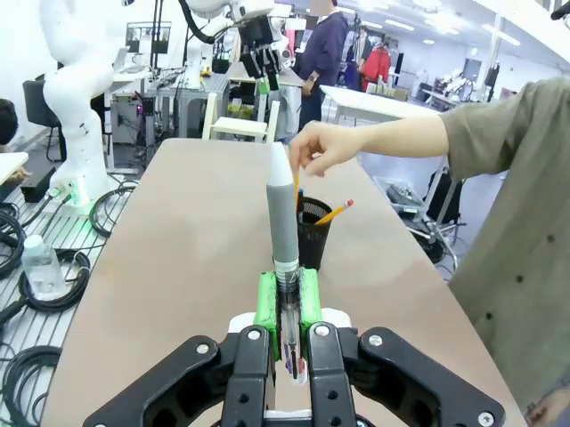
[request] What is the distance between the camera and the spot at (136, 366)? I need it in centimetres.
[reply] Approximately 31.9 centimetres.
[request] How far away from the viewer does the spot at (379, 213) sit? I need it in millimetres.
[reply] Approximately 710 millimetres.
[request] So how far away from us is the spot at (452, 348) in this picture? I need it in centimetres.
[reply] Approximately 40.2 centimetres.
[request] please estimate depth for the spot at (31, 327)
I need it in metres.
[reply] Approximately 0.445 metres.
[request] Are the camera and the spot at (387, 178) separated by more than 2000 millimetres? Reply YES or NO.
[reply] YES.
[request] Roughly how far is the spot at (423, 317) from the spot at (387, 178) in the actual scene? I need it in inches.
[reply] Approximately 106.4 inches.
